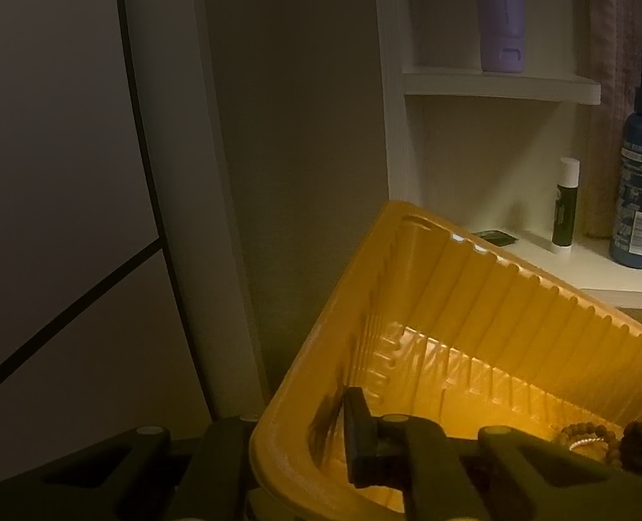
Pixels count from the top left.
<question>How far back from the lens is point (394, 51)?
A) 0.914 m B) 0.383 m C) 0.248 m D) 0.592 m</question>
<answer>C</answer>
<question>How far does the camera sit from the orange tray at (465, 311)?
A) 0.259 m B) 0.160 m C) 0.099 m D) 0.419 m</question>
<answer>A</answer>
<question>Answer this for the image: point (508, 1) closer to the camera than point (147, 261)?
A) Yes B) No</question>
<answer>A</answer>
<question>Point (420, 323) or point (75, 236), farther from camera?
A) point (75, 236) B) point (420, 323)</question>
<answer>A</answer>
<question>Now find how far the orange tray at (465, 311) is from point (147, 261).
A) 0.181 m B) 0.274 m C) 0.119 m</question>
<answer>B</answer>
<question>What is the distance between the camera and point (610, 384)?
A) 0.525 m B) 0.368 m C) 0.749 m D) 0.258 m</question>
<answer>D</answer>
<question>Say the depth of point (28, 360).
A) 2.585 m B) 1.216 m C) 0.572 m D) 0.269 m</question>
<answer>D</answer>
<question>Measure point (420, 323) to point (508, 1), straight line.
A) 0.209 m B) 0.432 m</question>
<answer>A</answer>
